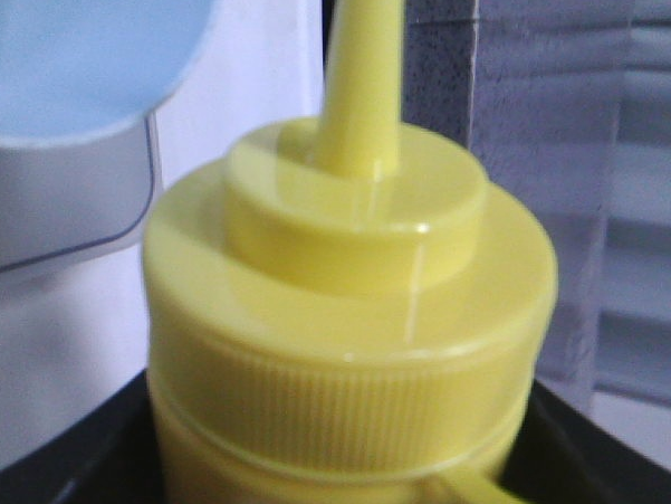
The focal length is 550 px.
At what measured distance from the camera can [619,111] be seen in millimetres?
782

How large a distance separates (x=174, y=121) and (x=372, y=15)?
0.647 ft

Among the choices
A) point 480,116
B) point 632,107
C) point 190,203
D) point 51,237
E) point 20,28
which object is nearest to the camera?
point 190,203

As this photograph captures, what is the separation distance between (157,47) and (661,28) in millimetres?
852

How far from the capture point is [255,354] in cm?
6.2

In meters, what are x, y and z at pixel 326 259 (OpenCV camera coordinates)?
(-0.001, 0.001, 0.068)

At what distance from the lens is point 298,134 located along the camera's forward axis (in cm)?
8.8

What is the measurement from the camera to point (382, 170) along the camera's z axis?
0.078m

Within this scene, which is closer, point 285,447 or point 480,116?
point 285,447

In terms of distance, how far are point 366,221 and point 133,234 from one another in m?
0.149

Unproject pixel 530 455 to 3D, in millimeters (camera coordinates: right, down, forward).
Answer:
(30, 31, 85)

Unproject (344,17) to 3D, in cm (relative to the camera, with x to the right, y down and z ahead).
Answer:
(0.1, -3.0, 7.0)

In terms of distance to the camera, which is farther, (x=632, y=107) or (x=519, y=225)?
(x=632, y=107)

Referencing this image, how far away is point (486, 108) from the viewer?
12.19 inches

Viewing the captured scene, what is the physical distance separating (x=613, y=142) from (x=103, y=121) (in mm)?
824

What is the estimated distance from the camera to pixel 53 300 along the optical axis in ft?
0.686

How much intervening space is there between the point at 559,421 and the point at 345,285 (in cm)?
4.2

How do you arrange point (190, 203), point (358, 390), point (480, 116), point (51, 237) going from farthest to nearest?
point (480, 116)
point (51, 237)
point (190, 203)
point (358, 390)

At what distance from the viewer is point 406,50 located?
0.983 feet

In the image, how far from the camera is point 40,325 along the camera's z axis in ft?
0.680

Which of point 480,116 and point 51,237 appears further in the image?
point 480,116

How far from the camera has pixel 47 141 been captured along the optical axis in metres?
0.081

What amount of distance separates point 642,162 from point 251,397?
3.003ft
